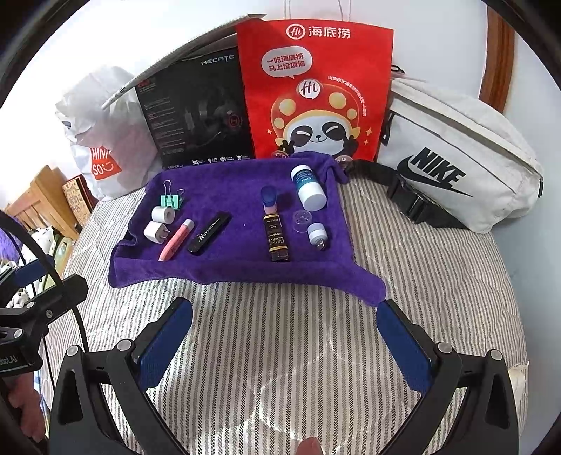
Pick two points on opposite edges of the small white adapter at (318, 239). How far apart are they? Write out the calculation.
Actual size ≈ 3.5 cm
Opposite edges: (314, 223), (321, 249)
Size in pixels = √((321 − 314)² + (249 − 223)²) = 27 px
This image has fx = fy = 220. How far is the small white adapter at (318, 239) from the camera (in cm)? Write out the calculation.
Depth = focal length × actual size / size in pixels = 220 × 3.5 / 27 = 28.5 cm
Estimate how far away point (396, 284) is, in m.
0.244
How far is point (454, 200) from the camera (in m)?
0.270
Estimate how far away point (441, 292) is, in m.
0.227
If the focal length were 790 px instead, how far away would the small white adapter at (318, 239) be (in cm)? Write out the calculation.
Depth = focal length × actual size / size in pixels = 790 × 3.5 / 27 = 102.4 cm
